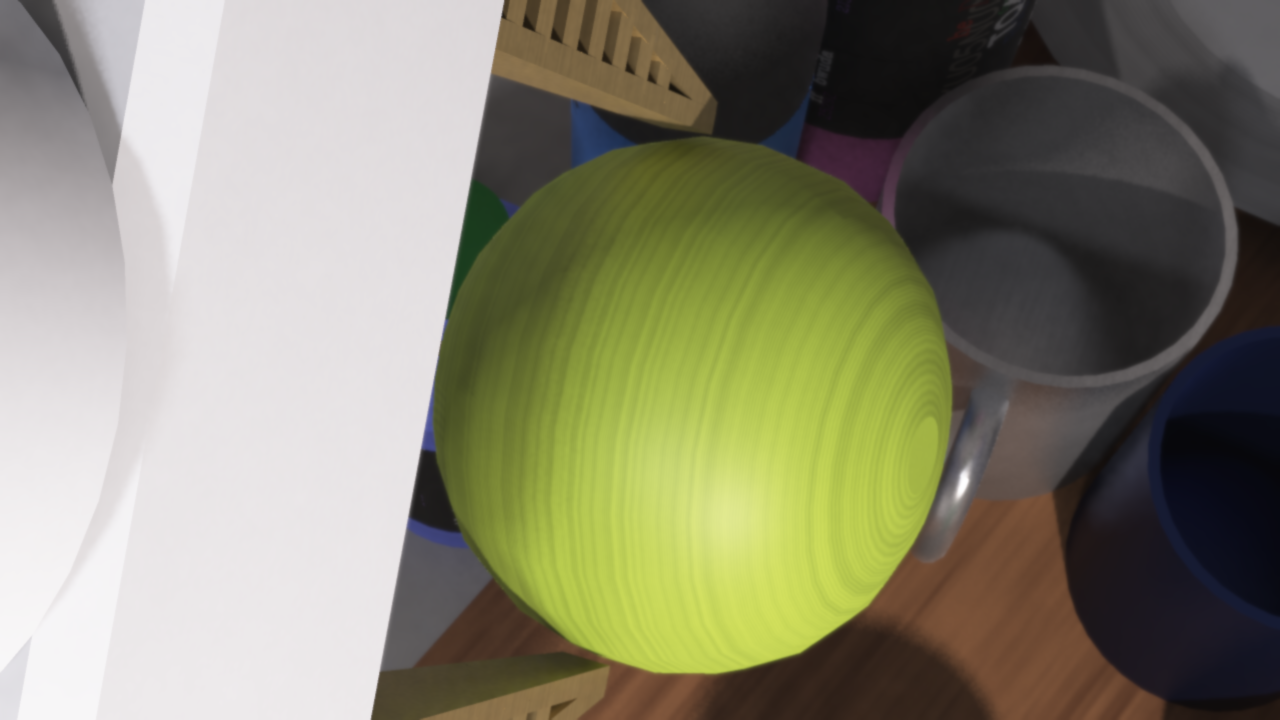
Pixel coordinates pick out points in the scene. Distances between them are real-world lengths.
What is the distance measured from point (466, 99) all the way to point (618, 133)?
291 mm

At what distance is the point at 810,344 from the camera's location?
252mm

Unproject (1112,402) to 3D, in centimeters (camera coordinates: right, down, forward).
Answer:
(11.8, 1.1, 48.6)

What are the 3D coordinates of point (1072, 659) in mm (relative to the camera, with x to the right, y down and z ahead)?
(120, 83, 538)

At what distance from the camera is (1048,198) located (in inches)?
22.16

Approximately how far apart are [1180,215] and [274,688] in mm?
397

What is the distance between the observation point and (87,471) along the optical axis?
138 mm

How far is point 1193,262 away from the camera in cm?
51.3

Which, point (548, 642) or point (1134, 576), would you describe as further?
point (548, 642)

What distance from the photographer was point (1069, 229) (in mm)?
572

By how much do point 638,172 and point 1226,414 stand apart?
0.318 metres

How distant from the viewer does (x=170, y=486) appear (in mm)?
151

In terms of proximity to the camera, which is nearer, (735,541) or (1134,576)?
(735,541)

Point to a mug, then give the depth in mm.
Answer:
[1055,270], 578 mm

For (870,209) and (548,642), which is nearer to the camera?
(870,209)

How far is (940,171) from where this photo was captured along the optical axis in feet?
1.778

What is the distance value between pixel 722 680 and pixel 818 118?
0.159 m

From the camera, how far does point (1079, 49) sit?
58.6cm
